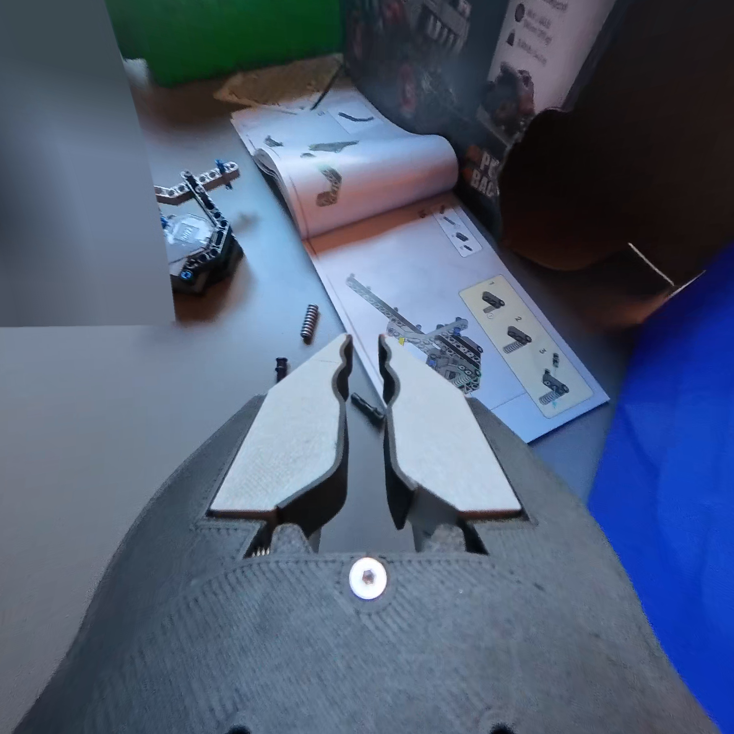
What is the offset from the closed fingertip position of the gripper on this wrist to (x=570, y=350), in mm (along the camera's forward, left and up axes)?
(48, -133, -3)

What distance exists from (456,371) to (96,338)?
24.3 cm

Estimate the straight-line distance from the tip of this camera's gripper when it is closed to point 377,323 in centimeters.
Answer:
5.9

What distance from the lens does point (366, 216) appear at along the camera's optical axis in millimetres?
235

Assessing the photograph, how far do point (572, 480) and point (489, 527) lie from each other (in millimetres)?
148

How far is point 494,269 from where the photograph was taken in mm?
225

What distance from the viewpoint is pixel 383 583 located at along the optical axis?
5.0 centimetres

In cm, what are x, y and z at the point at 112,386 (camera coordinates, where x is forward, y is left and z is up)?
(19.8, 16.3, -1.2)

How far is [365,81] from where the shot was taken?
11.48 inches

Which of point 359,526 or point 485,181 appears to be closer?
point 359,526

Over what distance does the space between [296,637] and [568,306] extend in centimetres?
24.1

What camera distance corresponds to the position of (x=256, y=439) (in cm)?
8.0

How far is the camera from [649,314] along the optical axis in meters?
0.203

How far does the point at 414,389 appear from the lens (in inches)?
3.89

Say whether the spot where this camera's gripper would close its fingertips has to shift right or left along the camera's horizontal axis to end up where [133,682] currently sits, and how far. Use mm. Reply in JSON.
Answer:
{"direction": "left", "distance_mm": 30}

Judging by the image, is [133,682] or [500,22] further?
[500,22]

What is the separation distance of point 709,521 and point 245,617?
0.437 ft

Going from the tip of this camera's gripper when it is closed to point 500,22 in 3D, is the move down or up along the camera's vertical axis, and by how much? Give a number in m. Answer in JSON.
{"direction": "up", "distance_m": 0.167}

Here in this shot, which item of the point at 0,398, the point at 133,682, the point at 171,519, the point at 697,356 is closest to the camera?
the point at 133,682

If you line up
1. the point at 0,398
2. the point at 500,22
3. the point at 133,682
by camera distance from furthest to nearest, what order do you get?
the point at 0,398
the point at 500,22
the point at 133,682

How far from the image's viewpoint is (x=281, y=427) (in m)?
0.084

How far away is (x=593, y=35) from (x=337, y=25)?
306 mm

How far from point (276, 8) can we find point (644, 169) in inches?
13.86

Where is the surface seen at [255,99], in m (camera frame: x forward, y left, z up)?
(0.308, 0.111, 0.267)

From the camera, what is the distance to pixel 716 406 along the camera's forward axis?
0.374ft

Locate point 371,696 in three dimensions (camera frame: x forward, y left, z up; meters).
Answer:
(0.039, -0.001, -0.041)
